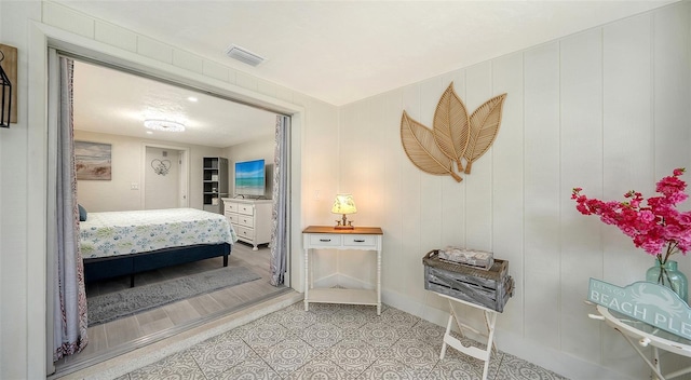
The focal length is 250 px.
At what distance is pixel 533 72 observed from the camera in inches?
71.4

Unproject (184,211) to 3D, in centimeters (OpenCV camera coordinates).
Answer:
(-288, 38, 445)

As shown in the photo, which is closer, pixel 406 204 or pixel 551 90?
pixel 551 90

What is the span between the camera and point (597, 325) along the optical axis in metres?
1.59

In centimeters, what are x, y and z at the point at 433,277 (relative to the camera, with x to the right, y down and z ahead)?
(66, 66, 187)

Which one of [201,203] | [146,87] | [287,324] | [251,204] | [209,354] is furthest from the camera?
[201,203]

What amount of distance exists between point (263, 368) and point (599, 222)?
2408 mm

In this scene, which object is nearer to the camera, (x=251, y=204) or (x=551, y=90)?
(x=551, y=90)

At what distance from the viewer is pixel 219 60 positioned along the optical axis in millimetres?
2072

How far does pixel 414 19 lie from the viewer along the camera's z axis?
1.55 meters

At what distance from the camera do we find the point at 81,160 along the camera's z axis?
4.70 m

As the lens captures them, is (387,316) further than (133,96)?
No

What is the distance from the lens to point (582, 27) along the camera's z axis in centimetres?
161

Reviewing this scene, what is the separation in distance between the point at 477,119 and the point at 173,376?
9.53ft

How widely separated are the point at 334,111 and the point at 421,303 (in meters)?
2.33

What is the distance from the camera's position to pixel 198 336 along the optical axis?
1995 millimetres

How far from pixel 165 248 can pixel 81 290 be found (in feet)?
4.79

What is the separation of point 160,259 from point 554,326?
410cm

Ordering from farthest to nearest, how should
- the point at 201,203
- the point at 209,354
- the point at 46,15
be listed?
the point at 201,203
the point at 209,354
the point at 46,15

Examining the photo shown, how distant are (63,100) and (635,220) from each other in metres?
3.40

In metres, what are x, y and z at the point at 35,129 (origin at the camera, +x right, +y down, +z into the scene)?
(-1.71, -0.34, 1.38)

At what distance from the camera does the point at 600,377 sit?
5.12 ft

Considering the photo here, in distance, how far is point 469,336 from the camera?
2.09 meters
